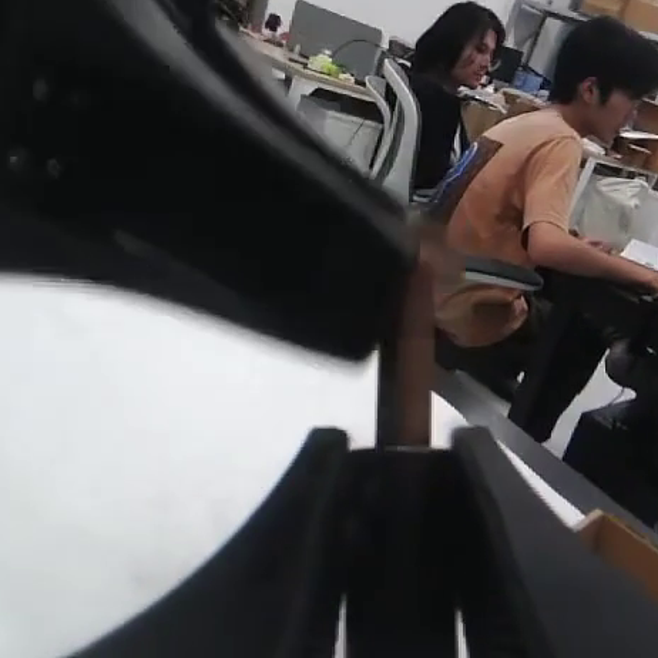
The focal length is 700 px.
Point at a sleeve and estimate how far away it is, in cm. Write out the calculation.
Pixel: (554, 165)
Edge pixels: (523, 184), (576, 184)
Apparent span = 576 - 523 = 53 px
Real span: about 11.1 cm
Depth = focal length * real span / apparent span = 700 * 11.1 / 53 = 146.6 cm
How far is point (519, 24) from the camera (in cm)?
580.6
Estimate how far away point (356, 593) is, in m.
0.10
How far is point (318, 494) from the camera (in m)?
0.09
